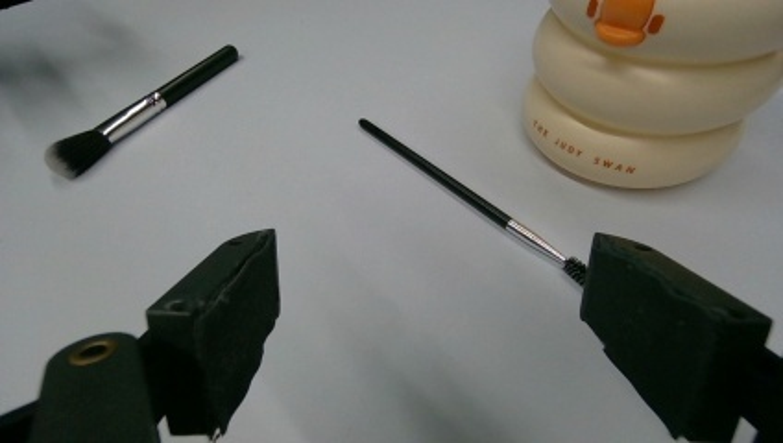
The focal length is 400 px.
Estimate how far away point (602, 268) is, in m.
0.09
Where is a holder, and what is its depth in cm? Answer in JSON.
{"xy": [638, 102], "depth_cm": 15.6}
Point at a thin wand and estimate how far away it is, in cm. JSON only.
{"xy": [462, 192], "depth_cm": 20.1}
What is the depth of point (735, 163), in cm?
20.0
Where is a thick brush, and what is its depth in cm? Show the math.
Location: (139, 113)
Opposite edges: (50, 168), (232, 65)
Size in the image = √((232 - 50)² + (168 - 65)²) = 209 px
Actual size ≈ 14.1 cm
Depth = focal length × actual size / size in the image = 400 × 14.1 / 209 = 27.0 cm
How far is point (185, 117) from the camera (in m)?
0.28
